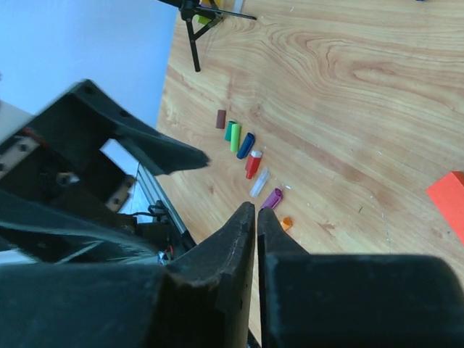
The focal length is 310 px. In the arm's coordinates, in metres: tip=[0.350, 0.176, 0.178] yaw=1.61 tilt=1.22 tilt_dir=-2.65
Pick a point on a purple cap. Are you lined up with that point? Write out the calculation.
Purple cap: at (275, 197)
Going straight down, the gripper lands at: (417, 209)
Gap right in the image ≈ -0.173 m
Gap up in the image ≈ 0.018 m
Image right, in the arm's axes = (cos(yaw), sin(yaw)) = (cos(1.61), sin(1.61)) = (-0.039, 0.999)
Image up, in the arm's axes = (-sin(yaw), cos(yaw)) = (-0.999, -0.039)
Move = gap right × image right + gap up × image up = -0.173 × (-0.039, 0.999) + 0.018 × (-0.999, -0.039) = (-0.011, -0.174) m
Target = tip + move = (0.350, 0.176) + (-0.011, -0.174) = (0.339, 0.002) m
Distance to move = √((-0.011)² + (-0.174)²) = 0.174 m
Lined up (within 0.02 m)? 0.174 ≥ 0.02, so no
